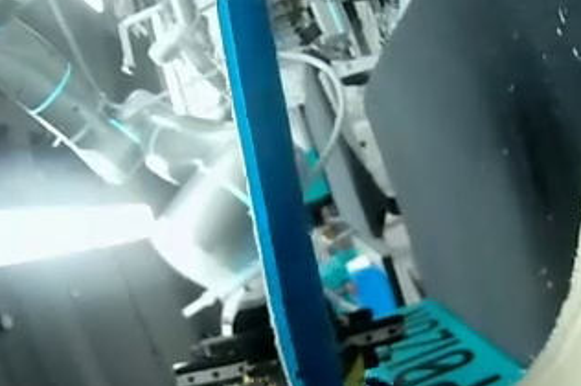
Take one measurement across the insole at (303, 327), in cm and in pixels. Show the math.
Physical size: about 1.3 cm
Edges: (275, 334), (330, 321)
Apparent size = sqrt((330 - 275)^2 + (334 - 321)^2) = 57 px
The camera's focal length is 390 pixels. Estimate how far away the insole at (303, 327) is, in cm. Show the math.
Depth = focal length * physical size / apparent size = 390 * 1.3 / 57 = 8.9 cm
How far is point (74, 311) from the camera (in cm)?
284.5
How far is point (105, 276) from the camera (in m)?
3.452
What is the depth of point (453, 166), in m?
0.379
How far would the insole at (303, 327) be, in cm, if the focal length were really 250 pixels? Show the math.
Depth = focal length * physical size / apparent size = 250 * 1.3 / 57 = 5.7 cm
